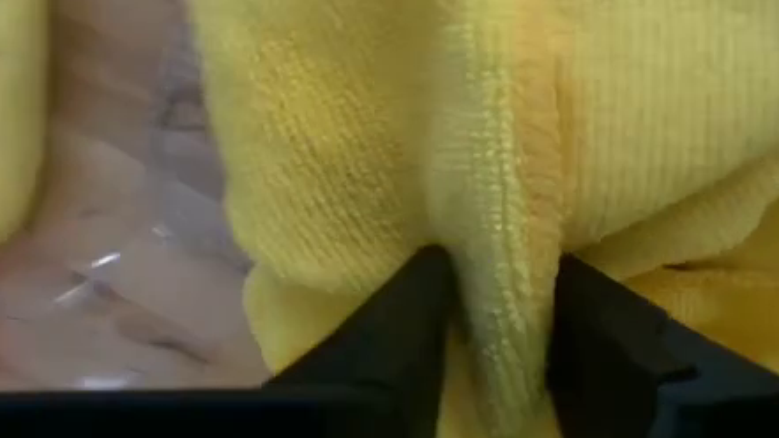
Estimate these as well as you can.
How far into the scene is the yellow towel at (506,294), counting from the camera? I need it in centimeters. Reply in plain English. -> Maybe 8.1 centimeters.
